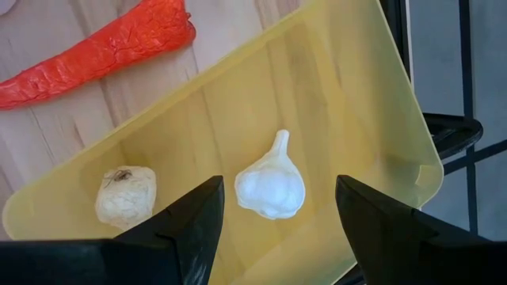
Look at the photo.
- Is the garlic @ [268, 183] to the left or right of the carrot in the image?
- right
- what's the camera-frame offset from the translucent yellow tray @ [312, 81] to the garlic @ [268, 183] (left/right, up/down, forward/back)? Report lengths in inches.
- left by 1.7 inches / down by 3.4 inches / back by 2.0 inches
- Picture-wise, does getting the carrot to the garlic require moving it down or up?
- down
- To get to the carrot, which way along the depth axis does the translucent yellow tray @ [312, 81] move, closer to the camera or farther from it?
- closer
